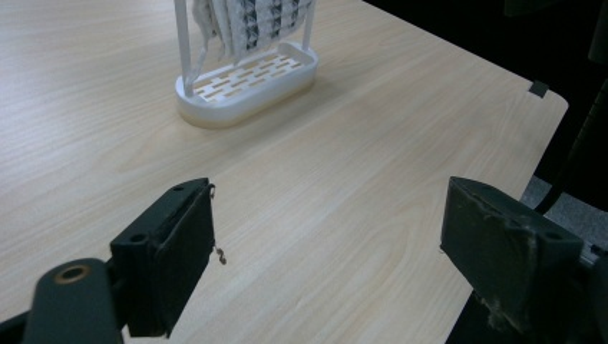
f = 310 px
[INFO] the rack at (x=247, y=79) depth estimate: 32.5 centimeters.
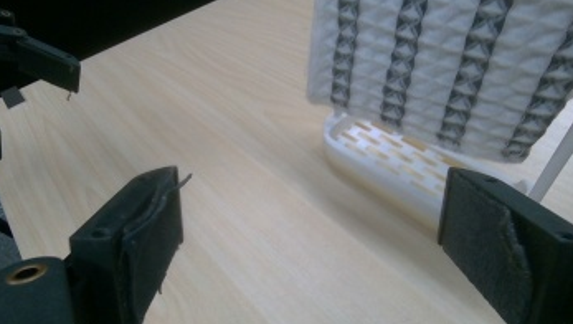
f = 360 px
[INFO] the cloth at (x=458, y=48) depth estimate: 17.9 centimeters.
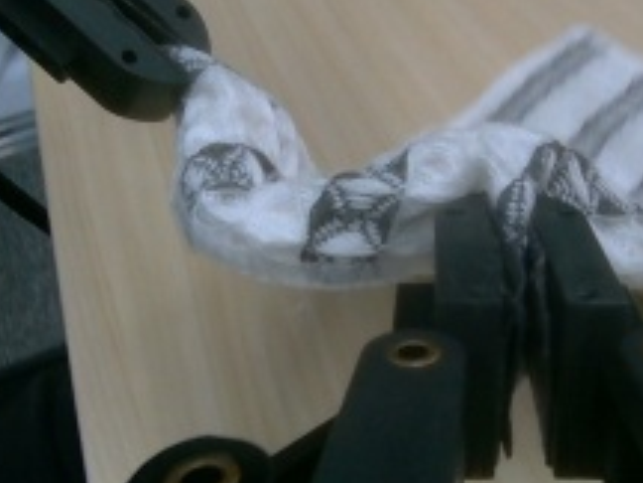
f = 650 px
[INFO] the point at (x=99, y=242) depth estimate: 26.1 centimeters.
